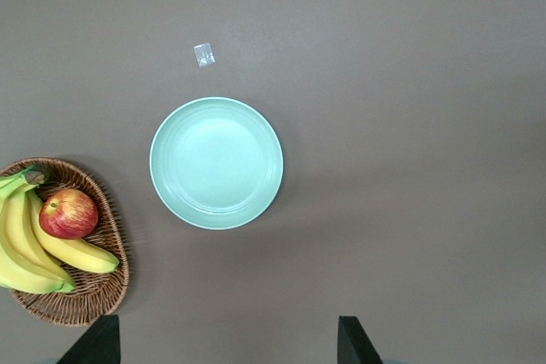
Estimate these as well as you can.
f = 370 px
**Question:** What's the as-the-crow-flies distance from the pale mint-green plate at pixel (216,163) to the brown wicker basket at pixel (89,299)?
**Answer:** It's about 0.317 metres.

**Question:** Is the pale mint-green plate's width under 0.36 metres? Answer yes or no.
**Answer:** Yes.

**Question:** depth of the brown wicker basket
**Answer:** The brown wicker basket sits about 0.613 metres away.

